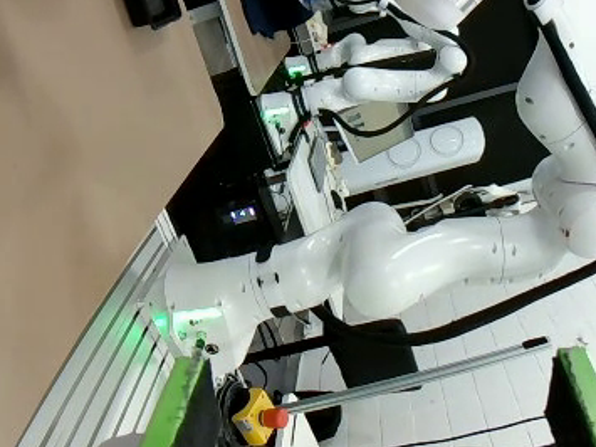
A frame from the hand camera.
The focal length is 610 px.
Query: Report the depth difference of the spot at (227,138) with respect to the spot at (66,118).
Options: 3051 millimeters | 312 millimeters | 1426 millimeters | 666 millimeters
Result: 1426 millimeters
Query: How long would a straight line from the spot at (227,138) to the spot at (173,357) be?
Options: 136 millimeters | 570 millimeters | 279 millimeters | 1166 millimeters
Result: 1166 millimeters
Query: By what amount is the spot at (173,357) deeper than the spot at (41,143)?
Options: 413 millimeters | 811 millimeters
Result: 413 millimeters
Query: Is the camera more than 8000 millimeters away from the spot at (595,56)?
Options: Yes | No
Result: No
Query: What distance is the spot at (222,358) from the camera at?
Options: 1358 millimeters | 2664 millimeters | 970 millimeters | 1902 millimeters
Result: 970 millimeters
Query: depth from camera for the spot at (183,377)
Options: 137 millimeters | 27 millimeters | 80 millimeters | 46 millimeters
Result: 137 millimeters
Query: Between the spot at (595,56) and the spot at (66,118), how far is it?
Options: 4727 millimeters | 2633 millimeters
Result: 4727 millimeters
